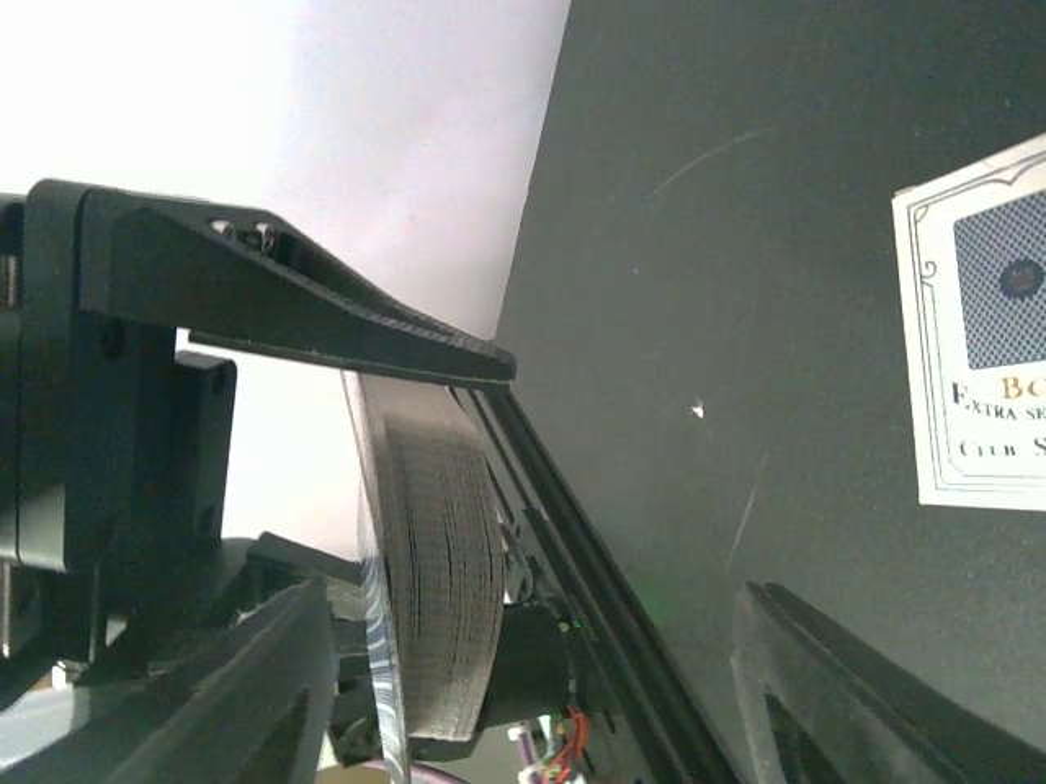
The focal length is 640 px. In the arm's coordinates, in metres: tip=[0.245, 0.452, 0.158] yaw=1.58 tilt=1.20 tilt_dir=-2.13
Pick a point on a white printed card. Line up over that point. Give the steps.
White printed card: pixel (979, 327)
Going straight down, the gripper lands at: (534, 616)
Gap right in the picture ≈ -0.011 m (measured in the arm's xy plane; from this camera angle, the point appears right of the landing spot)
Gap up in the picture ≈ 0.055 m
Picture right, in the arm's axes = (cos(yaw), sin(yaw)) = (cos(1.58), sin(1.58)) = (-0.009, 1.000)
Picture up, in the arm's axes = (-sin(yaw), cos(yaw)) = (-1.000, -0.009)
Move = gap right × picture right + gap up × picture up = -0.011 × (-0.009, 1.000) + 0.055 × (-1.000, -0.009) = (-0.055, -0.011) m
Target = tip + move = (0.245, 0.452) + (-0.055, -0.011) = (0.190, 0.441) m
Distance to move = √((-0.055)² + (-0.011)²) = 0.056 m
Lined up already (within 0.02 m)? 0.056 ≥ 0.02, so no
